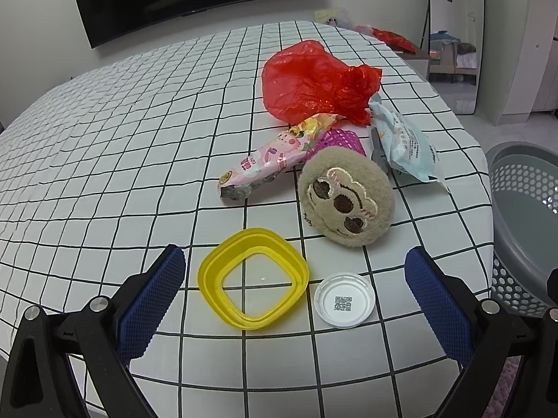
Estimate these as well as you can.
<question>Of the two upright gridlines in a rule-of-thirds overlay, which one, left or right, is more distant from the grey basket @ 527,197?</question>
<answer>left</answer>
<question>Suppose a toy car drives from the grey basket @ 527,197 straight to the photo's right side. Does it have to cross the middle of the photo?</question>
<answer>no</answer>
